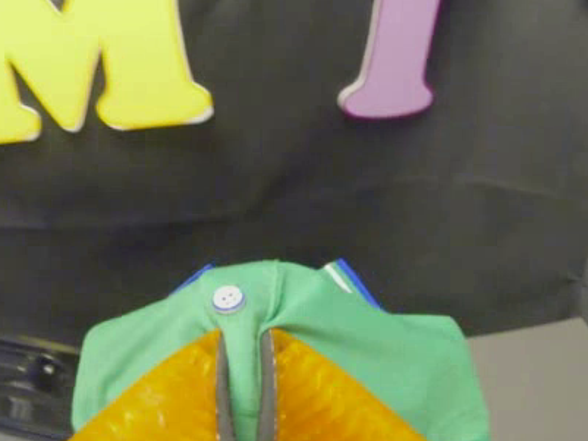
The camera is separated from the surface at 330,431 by 0.10 m.
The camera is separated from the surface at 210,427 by 0.10 m.
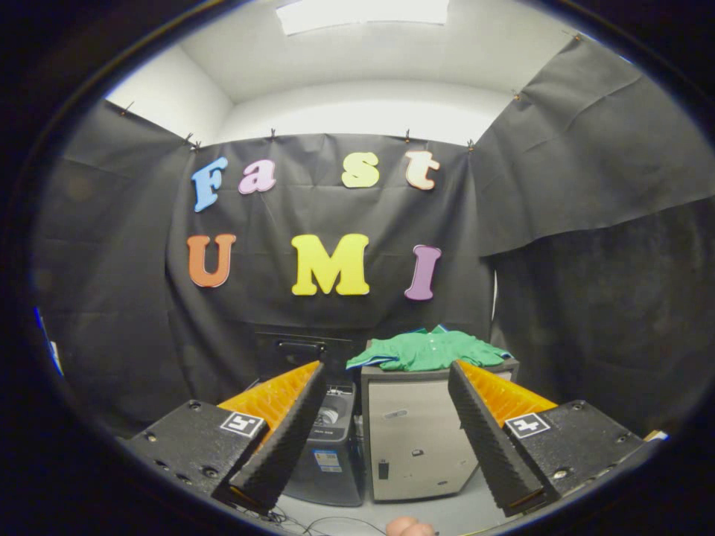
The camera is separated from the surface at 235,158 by 1.19 m.
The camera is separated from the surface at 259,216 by 1.15 m.
